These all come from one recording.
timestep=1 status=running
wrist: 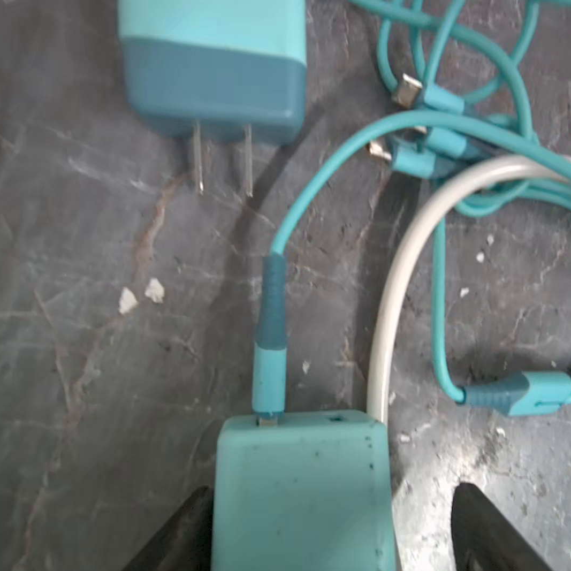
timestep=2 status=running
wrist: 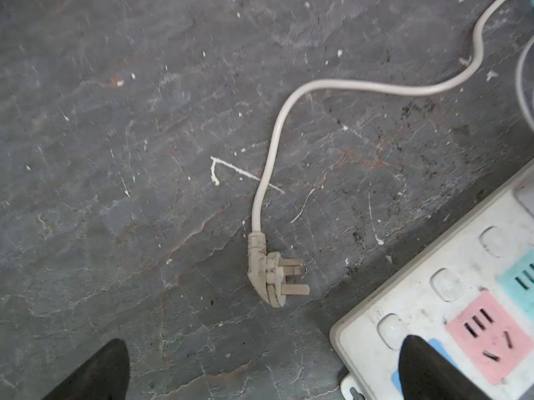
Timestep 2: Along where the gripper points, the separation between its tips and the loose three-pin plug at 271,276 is eight centimetres.
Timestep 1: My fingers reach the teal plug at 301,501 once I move one centimetre left, two centimetres up and one centimetre back.
